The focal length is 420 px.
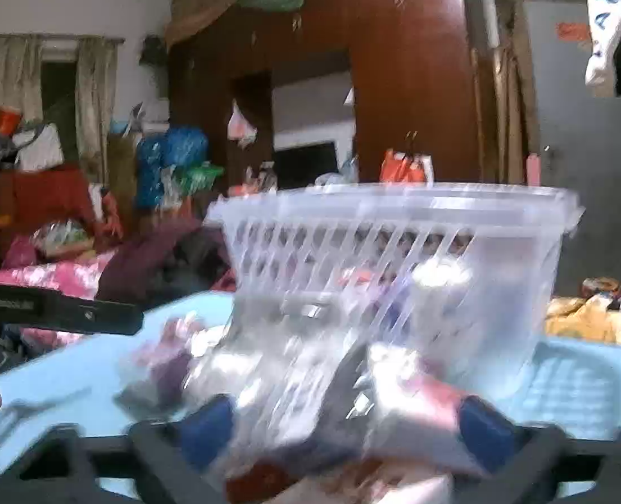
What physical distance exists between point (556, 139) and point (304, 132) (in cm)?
200.7

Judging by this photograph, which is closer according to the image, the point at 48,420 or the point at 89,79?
the point at 48,420

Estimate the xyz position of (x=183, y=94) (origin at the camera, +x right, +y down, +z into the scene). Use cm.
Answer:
(-116.3, -145.3, 351.6)

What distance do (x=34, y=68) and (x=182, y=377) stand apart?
13.100 ft

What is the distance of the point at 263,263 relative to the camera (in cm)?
32.8

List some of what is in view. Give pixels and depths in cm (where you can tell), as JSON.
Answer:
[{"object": "clear plastic basket", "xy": [398, 207]}, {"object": "light blue table", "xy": [606, 387], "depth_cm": 23.3}, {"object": "dark wardrobe", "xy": [398, 67], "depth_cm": 234.5}]

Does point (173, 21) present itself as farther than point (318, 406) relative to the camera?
Yes

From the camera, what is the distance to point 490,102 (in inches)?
90.12

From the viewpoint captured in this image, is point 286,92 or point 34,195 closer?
point 34,195

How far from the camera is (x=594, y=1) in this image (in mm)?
790

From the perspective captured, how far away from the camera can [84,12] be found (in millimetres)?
3173

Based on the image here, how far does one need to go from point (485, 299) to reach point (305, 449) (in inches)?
5.60

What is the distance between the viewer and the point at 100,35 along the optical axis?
3.35 m

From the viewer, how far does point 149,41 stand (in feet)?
12.16

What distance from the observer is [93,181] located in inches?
136.22

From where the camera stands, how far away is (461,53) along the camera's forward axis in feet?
6.91

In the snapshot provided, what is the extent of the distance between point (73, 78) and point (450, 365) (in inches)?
164.23

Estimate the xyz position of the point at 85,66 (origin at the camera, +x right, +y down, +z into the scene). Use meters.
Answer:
(-2.145, -1.811, 3.296)
